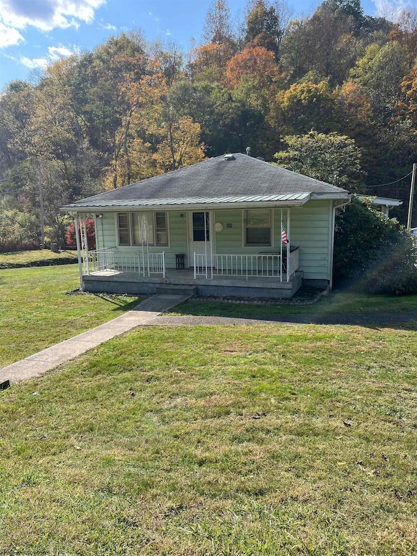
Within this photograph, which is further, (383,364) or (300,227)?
(300,227)

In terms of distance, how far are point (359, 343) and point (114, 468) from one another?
14.7ft

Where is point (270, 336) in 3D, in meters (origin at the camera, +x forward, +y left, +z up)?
(6.44, -1.12, -1.07)

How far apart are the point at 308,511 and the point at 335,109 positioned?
3315cm

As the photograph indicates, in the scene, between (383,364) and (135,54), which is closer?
(383,364)

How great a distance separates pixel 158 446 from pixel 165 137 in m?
30.1

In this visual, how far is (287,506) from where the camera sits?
2580mm

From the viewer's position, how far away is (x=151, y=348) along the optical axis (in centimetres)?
595

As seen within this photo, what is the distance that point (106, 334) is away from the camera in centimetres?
700

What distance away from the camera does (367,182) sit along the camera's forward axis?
30344mm

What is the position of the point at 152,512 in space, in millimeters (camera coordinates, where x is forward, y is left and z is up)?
(2559, 402, -1688)

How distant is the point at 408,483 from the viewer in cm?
278

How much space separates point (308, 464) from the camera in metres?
3.02

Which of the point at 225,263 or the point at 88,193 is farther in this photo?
the point at 88,193

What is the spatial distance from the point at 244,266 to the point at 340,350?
20.1 feet

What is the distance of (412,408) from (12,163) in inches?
1909

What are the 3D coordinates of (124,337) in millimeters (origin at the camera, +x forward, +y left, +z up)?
(6625, 1576, -1120)

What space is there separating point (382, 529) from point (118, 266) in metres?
11.6

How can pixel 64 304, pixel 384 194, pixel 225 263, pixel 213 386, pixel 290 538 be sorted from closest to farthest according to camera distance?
pixel 290 538
pixel 213 386
pixel 64 304
pixel 225 263
pixel 384 194

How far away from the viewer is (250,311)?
843 centimetres

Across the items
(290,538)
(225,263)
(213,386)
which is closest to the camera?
(290,538)

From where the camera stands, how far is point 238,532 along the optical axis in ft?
7.79

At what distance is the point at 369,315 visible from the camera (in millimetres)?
7902
